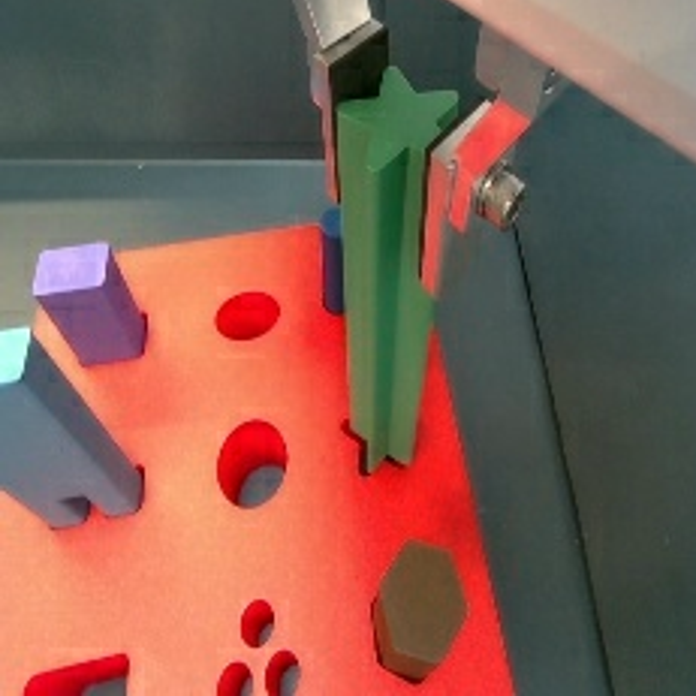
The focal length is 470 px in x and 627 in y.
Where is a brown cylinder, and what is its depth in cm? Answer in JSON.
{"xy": [420, 613], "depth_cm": 16.7}
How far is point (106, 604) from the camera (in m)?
0.208
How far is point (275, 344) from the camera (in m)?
0.270
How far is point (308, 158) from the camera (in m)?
0.402
